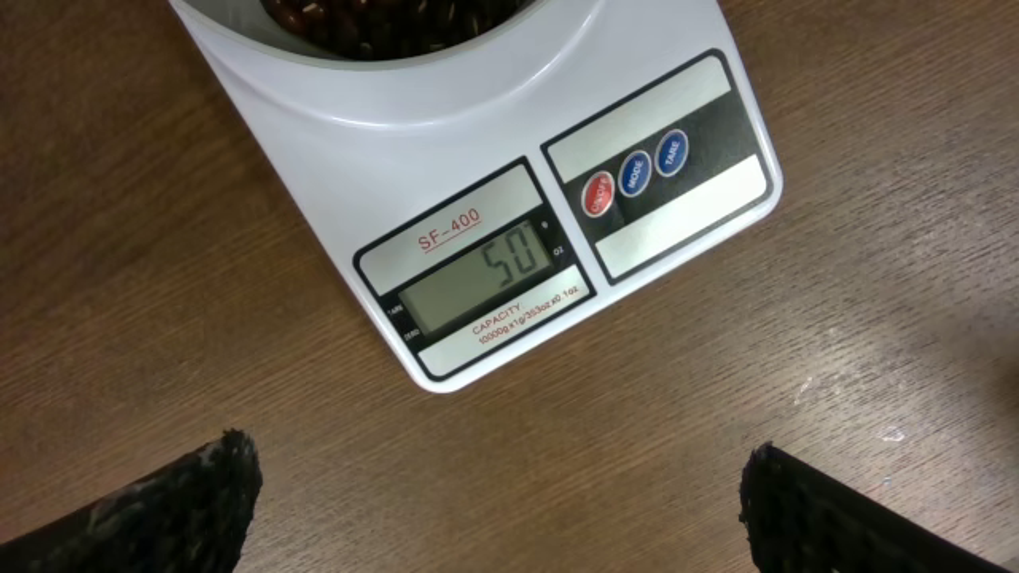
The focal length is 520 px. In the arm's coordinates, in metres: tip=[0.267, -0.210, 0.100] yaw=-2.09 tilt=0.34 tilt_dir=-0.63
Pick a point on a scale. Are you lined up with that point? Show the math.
Scale: at (669, 209)
Where the gripper would land: (497, 351)
Gap right in the picture ≈ 0.060 m
Gap up in the picture ≈ 0.052 m
Picture right, in the arm's axes = (cos(yaw), sin(yaw)) = (cos(-2.09), sin(-2.09)) = (-0.496, -0.868)
Picture up, in the arm's axes = (-sin(yaw), cos(yaw)) = (0.868, -0.496)
Move = gap right × picture right + gap up × picture up = 0.060 × (-0.496, -0.868) + 0.052 × (0.868, -0.496) = (0.015, -0.078) m
Goal = tip + move = (0.267, -0.210) + (0.015, -0.078) = (0.282, -0.288) m
Length of the move = √(0.015² + (-0.078)²) = 0.079 m
Lined up (within 0.02 m)? 0.079 ≥ 0.02, so no
